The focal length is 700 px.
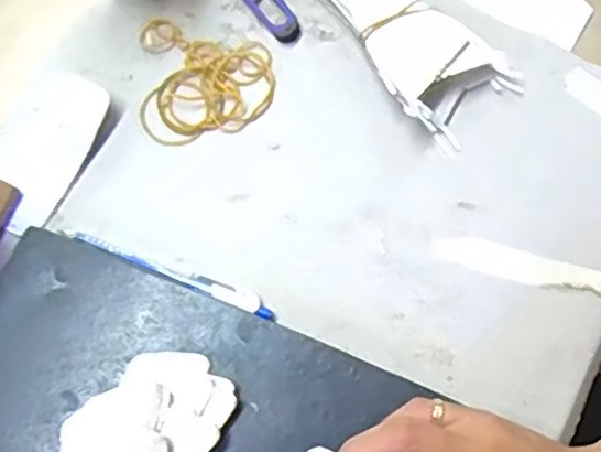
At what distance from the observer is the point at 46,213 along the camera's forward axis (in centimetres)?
44.5

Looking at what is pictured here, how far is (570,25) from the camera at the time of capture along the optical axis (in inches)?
18.08

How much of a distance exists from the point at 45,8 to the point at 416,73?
251mm

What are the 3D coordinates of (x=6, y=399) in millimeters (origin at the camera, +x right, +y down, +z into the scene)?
(-158, 94, 393)

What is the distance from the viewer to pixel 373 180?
0.439 m

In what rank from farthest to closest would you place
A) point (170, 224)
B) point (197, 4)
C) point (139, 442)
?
point (197, 4) → point (170, 224) → point (139, 442)

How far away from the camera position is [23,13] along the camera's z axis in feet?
1.623

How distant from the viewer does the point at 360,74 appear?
1.521 feet

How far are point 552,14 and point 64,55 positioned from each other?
31.9 cm

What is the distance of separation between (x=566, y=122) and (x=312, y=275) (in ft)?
0.625

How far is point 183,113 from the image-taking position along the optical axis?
463 mm

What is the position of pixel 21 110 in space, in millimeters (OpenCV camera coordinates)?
(-173, -71, 467)

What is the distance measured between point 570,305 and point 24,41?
38.6 centimetres

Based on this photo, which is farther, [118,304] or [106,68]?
[106,68]

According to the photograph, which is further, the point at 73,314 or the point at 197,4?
the point at 197,4

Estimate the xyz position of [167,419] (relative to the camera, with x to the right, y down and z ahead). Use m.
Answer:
(-0.069, 0.101, 0.370)

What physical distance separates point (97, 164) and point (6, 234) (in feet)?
0.221

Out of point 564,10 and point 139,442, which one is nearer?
point 139,442

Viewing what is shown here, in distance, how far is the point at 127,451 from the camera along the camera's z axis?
36.0 centimetres

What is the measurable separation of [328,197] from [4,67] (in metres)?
0.225

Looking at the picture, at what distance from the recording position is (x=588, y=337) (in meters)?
0.400

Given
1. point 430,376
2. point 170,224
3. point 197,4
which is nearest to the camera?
point 430,376

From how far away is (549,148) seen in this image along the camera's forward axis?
0.438 metres
